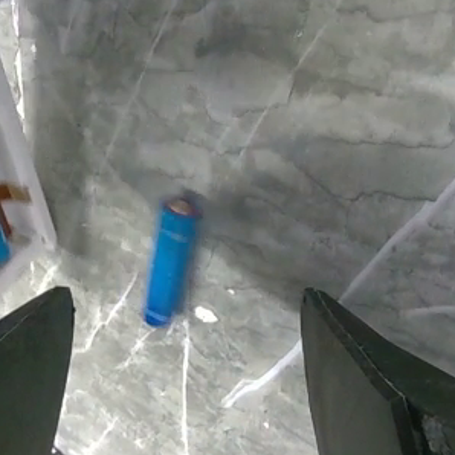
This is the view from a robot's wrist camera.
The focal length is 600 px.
- Any idea how wide the blue battery @ (176, 237) is?
- approximately 11 mm
- Tell me the distance from the camera to the blue battery @ (176, 237).
- approximately 167 mm
